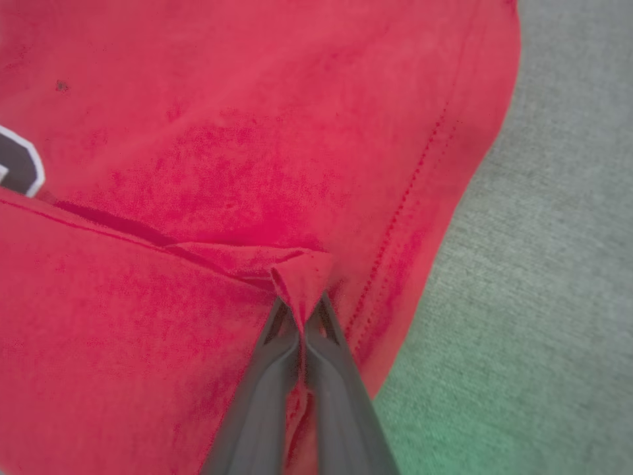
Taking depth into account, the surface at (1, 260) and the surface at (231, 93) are 9.7 centimetres apart.
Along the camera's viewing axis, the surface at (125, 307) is 9.9 centimetres out.
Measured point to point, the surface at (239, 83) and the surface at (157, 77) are 3.3 centimetres apart.
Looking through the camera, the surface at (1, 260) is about 10.1 centimetres away.
